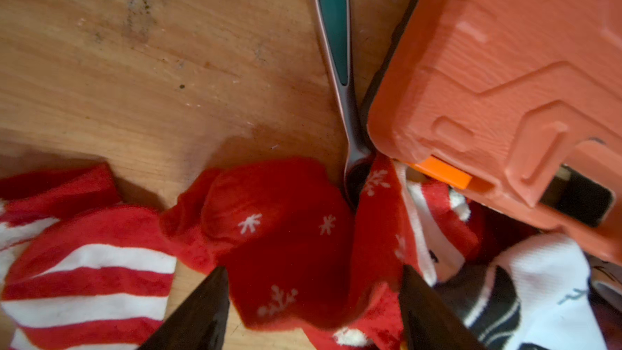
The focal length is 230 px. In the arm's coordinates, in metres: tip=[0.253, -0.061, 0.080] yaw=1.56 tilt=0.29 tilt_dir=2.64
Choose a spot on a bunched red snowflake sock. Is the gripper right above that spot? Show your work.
Bunched red snowflake sock: pixel (280, 232)
Going straight down, the gripper lands at: (307, 253)
Gap right in the image ≈ -0.012 m
Gap up in the image ≈ 0.007 m
Image right, in the arm's axes = (cos(yaw), sin(yaw)) = (cos(1.56), sin(1.56)) = (0.011, 1.000)
Image up, in the arm's axes = (-sin(yaw), cos(yaw)) = (-1.000, 0.011)
Move = gap right · image right + gap up · image up = -0.012 · (0.011, 1.000) + 0.007 · (-1.000, 0.011) = (-0.007, -0.012) m
Goal = tip + move = (0.253, -0.061) + (-0.007, -0.012) = (0.246, -0.073) m
Distance to move = √((-0.007)² + (-0.012)²) = 0.014 m
Lined up (within 0.02 m)? 0.014 < 0.02, so yes
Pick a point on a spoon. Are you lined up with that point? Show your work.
Spoon: pixel (332, 13)
Going straight down, the gripper lands at: (307, 253)
Gap right in the image ≈ 0.018 m
Gap up in the image ≈ 0.106 m
Image right, in the arm's axes = (cos(yaw), sin(yaw)) = (cos(1.56), sin(1.56)) = (0.011, 1.000)
Image up, in the arm's axes = (-sin(yaw), cos(yaw)) = (-1.000, 0.011)
Move = gap right · image right + gap up · image up = 0.018 · (0.011, 1.000) + 0.106 · (-1.000, 0.011) = (-0.106, 0.019) m
Goal = tip + move = (0.253, -0.061) + (-0.106, 0.019) = (0.147, -0.042) m
Distance to move = √((-0.106)² + 0.019²) = 0.108 m
Lined up (within 0.02 m)? 0.108 ≥ 0.02, so no
